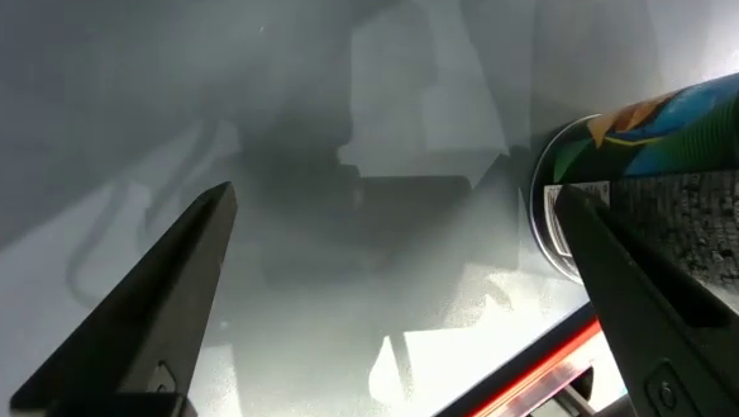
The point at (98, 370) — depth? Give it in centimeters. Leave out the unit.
6.8
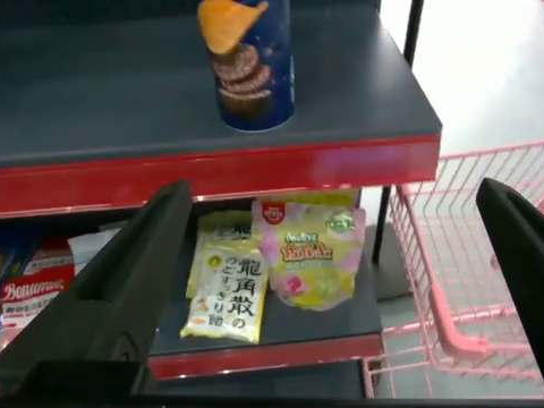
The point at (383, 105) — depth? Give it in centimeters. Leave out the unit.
32.0
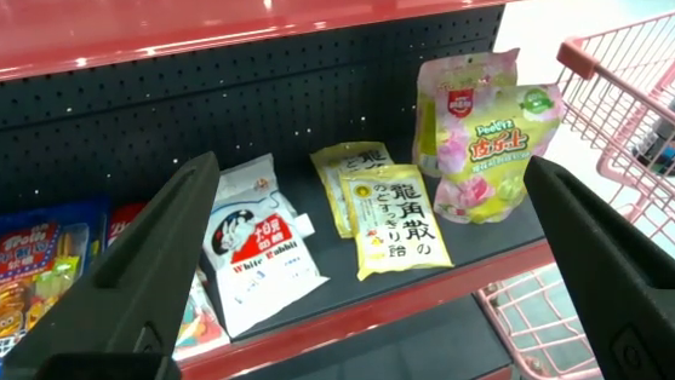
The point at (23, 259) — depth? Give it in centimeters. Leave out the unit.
52.3
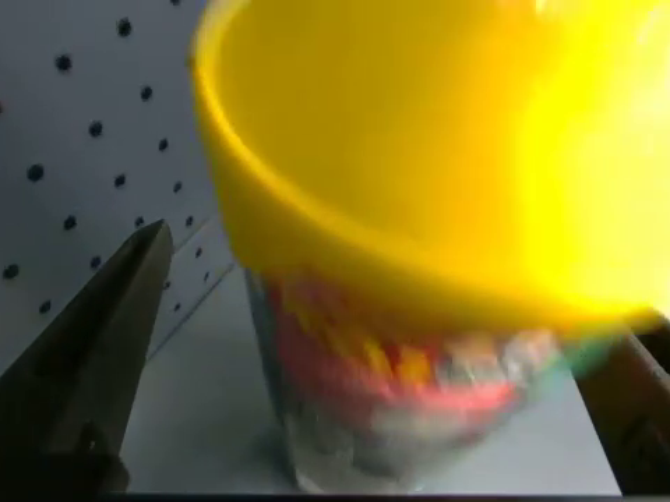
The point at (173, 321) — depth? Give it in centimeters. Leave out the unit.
25.4
